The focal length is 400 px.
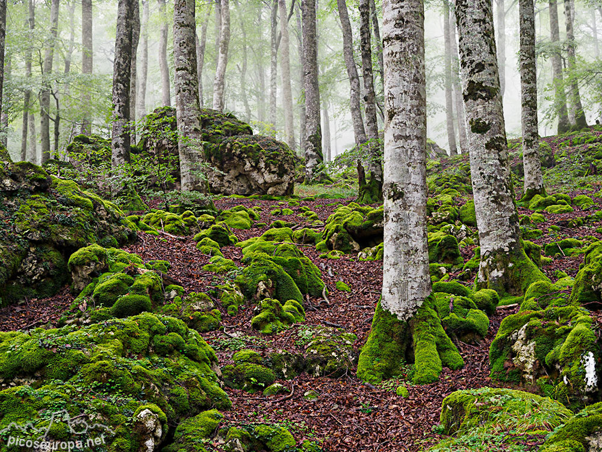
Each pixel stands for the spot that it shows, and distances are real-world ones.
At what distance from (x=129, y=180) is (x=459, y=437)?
9108 millimetres

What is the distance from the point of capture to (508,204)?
20.3 ft

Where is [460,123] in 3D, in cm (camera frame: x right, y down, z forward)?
(997, -643, 2489)

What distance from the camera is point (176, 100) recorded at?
33.5ft

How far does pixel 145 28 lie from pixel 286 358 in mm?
27496

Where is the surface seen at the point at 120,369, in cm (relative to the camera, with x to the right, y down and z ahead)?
(-153, 122, 337)

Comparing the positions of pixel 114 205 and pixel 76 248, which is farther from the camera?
pixel 114 205

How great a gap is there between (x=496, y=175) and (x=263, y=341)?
4381 mm

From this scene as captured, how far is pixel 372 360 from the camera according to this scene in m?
5.00

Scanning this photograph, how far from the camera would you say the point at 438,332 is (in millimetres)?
5047

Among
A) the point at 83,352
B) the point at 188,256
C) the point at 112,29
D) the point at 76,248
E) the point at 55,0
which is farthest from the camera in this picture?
the point at 112,29

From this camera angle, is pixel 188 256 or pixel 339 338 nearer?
pixel 339 338

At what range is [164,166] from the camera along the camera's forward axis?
12.5 meters

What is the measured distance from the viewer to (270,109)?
87.1 feet

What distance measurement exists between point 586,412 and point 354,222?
709cm

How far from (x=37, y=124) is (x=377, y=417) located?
39588 mm

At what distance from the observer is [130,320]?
14.0 ft

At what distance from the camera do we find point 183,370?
156 inches

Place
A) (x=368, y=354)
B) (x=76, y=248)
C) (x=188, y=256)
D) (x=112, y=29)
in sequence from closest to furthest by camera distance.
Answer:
(x=368, y=354), (x=76, y=248), (x=188, y=256), (x=112, y=29)

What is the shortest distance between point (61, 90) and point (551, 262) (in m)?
31.1

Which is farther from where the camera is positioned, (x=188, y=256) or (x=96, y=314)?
(x=188, y=256)

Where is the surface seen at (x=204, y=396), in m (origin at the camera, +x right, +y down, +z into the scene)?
(-0.93, 1.64, 3.82)

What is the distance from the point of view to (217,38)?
2941 cm
